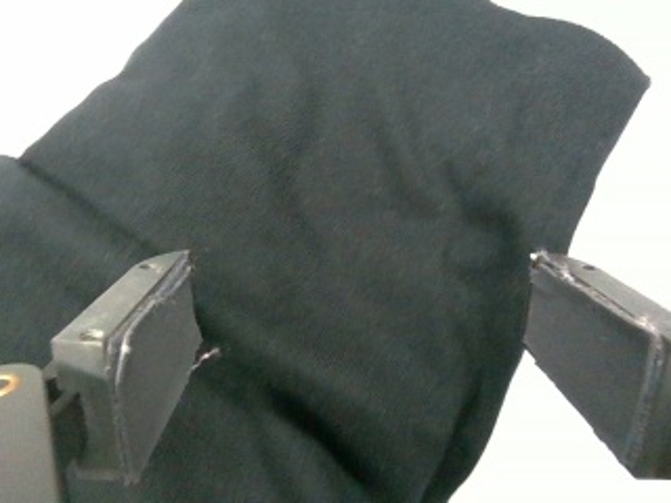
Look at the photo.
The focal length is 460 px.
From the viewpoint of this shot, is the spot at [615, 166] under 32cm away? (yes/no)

yes

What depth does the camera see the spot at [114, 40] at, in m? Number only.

0.21

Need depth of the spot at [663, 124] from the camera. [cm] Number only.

18

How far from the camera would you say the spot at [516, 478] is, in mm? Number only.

142

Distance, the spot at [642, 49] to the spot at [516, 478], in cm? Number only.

18

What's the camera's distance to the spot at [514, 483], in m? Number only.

0.14

